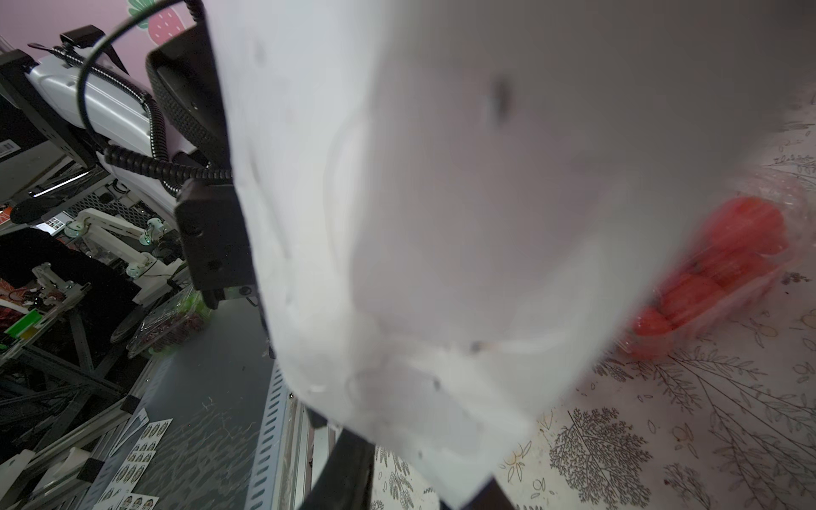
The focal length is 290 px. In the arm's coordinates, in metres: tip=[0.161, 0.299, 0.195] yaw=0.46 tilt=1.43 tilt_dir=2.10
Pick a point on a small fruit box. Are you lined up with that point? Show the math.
Small fruit box: at (735, 256)
Spot straight below the gripper: below the picture
Gap right in the picture ≈ 0.198 m
Gap up in the picture ≈ 0.117 m
Picture right, in the arm's axes = (cos(yaw), sin(yaw)) = (cos(0.46), sin(0.46)) = (0.896, 0.444)
Picture up, in the arm's axes = (-sin(yaw), cos(yaw)) = (-0.444, 0.896)
Move = gap right × picture right + gap up × picture up = 0.198 × (0.896, 0.444) + 0.117 × (-0.444, 0.896) = (0.125, 0.193) m
New position = tip + move = (0.161, 0.299) + (0.125, 0.193) = (0.286, 0.492) m
Distance to move = √(0.125² + 0.193²) = 0.230 m
Lined up (within 0.02 m)? 0.230 ≥ 0.02, so no
